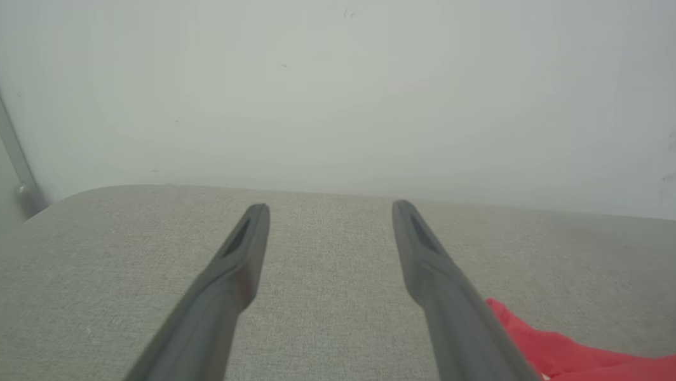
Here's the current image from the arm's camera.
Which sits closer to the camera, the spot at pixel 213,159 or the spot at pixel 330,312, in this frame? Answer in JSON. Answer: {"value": "spot at pixel 330,312"}
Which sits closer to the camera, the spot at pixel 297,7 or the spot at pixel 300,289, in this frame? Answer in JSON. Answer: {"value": "spot at pixel 300,289"}
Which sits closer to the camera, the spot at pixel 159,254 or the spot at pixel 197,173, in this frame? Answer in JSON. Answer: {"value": "spot at pixel 159,254"}
